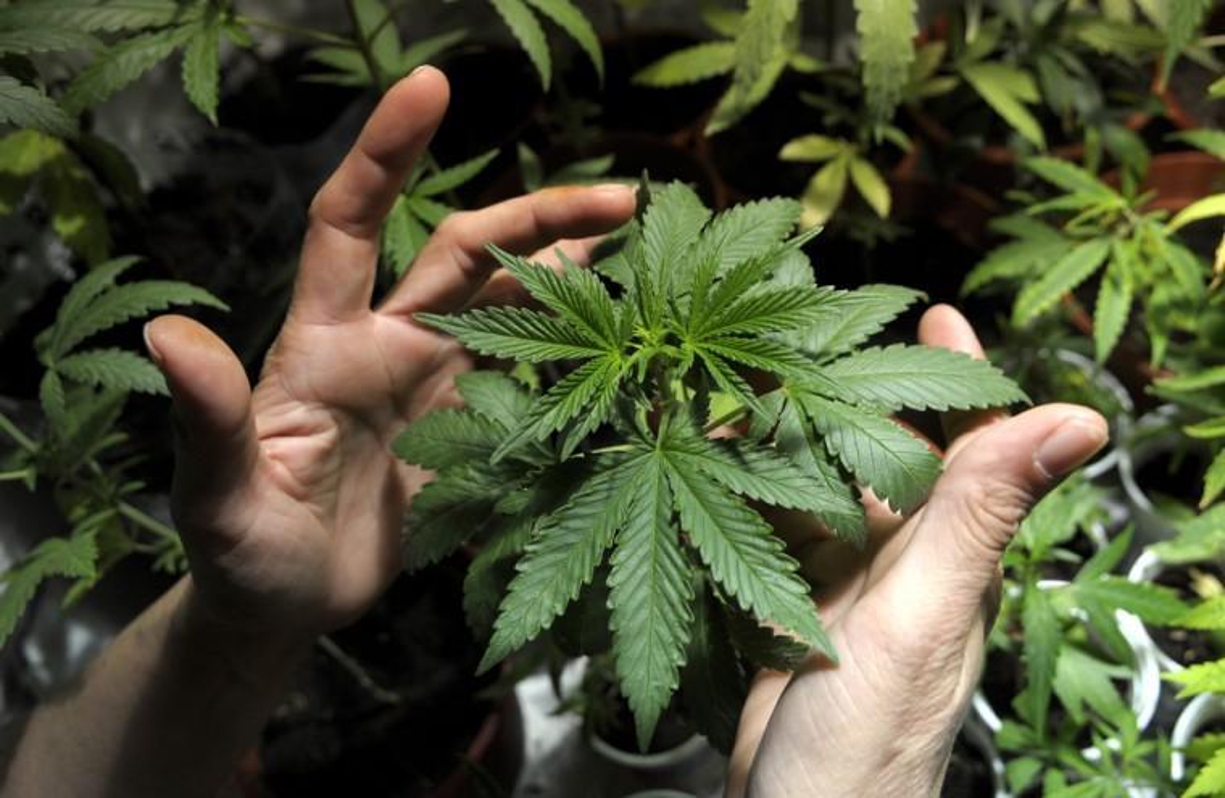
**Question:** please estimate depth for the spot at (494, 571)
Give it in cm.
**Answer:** 49.4 cm

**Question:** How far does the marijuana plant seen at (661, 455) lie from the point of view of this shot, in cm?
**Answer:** 45.3 cm

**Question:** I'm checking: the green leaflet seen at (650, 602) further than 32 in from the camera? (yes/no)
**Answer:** no

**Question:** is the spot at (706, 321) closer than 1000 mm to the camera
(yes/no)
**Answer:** yes

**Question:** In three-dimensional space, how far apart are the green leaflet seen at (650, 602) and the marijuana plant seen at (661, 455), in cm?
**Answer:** 4.4 cm

